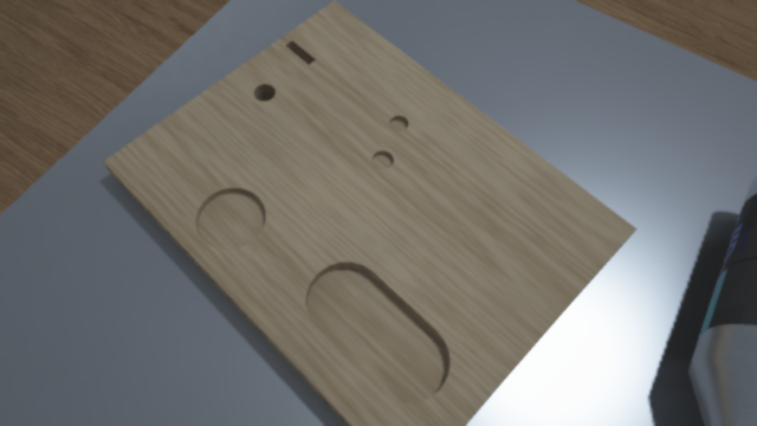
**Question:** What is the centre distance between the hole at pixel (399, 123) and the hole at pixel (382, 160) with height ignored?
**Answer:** 0.024 m.

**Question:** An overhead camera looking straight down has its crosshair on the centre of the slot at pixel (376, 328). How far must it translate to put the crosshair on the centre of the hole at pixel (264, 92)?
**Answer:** 0.141 m.

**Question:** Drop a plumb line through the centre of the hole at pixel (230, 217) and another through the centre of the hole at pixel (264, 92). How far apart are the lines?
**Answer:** 0.075 m.

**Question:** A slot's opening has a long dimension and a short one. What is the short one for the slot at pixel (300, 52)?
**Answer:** 0.005 m.

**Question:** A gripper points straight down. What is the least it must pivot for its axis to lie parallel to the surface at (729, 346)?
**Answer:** 29°.

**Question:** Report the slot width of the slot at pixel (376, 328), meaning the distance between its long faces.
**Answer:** 0.036 m.

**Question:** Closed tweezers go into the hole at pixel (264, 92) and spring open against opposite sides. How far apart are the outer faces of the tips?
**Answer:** 0.012 m.

